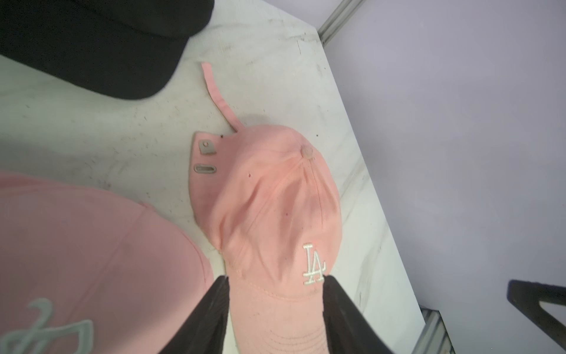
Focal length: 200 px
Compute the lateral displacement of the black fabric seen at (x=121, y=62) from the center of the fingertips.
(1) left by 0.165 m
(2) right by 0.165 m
1
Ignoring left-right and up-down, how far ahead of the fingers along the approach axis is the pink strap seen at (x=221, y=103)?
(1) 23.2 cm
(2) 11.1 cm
1
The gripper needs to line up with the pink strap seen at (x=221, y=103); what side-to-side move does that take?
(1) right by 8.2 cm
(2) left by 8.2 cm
2
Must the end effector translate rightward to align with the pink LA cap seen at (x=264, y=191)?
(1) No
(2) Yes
1
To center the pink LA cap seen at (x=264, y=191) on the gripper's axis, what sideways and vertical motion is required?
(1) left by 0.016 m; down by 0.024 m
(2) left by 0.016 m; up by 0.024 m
1
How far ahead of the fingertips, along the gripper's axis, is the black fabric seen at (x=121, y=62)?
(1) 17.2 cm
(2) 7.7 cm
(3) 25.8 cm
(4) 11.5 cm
1
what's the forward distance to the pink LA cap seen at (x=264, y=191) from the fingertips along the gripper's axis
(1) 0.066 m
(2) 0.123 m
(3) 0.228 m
2
